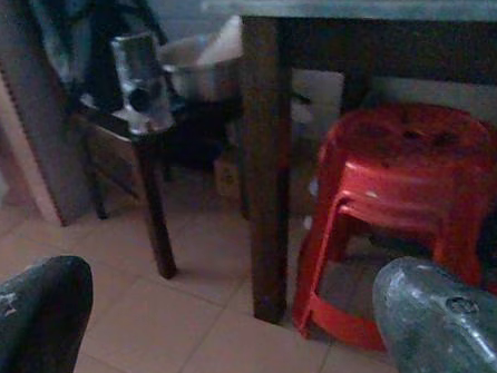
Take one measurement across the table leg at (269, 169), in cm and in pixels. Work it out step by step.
True span: about 7.7 cm
Endpoints: (244, 169), (288, 169)
Apparent span = 288 - 244 = 44 px
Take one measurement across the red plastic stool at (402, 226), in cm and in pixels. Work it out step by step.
True span: about 26.6 cm
Endpoints: (315, 210), (476, 241)
Apparent span = sqrt((476 - 315)^2 + (241 - 210)^2) = 164 px
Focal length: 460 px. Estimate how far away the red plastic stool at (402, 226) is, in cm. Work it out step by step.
Depth = focal length * true span / apparent span = 460 * 26.6 / 164 = 74.6 cm
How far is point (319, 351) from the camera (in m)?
0.970
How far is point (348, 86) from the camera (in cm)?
114.0
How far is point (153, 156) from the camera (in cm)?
99.1
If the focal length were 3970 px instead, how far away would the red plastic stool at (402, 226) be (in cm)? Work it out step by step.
Depth = focal length * true span / apparent span = 3970 * 26.6 / 164 = 643.9 cm
